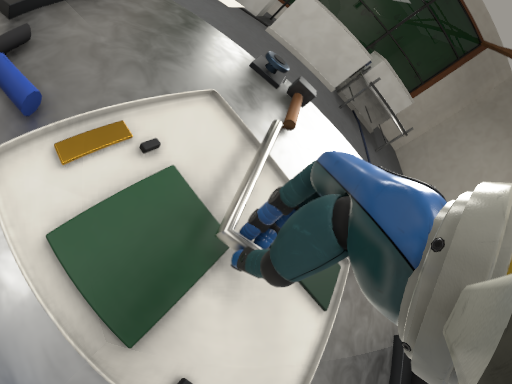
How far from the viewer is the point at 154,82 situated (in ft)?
0.875

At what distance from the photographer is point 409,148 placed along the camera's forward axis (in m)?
6.750

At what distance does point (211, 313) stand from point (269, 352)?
76mm

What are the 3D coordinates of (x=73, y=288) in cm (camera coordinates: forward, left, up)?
(10.7, 12.7, -6.7)

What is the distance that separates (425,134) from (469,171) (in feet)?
8.819

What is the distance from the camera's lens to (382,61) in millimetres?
3859

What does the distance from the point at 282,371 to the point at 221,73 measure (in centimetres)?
47.0

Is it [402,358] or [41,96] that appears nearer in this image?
[41,96]

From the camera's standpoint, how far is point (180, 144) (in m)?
0.238

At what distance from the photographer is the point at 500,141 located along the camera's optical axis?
3.399m

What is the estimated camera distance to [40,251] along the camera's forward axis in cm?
10.0

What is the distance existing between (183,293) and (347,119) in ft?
15.603

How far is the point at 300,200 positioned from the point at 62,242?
173mm

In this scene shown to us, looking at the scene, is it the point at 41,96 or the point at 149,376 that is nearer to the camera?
the point at 149,376

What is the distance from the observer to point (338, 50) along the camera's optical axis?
3.720m

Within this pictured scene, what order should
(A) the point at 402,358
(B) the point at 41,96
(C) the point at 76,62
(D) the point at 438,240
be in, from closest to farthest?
1. (D) the point at 438,240
2. (B) the point at 41,96
3. (C) the point at 76,62
4. (A) the point at 402,358

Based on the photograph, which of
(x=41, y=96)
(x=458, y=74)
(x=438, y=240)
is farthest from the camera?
(x=458, y=74)

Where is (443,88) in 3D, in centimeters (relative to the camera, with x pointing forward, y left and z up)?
(501.6, -635.0, 350.5)

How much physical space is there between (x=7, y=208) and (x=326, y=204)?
0.214 metres

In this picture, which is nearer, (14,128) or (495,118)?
(14,128)

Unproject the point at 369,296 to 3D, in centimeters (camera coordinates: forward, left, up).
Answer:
(6.0, -3.7, -3.4)

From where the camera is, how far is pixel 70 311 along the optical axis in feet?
0.320

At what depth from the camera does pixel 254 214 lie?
171mm
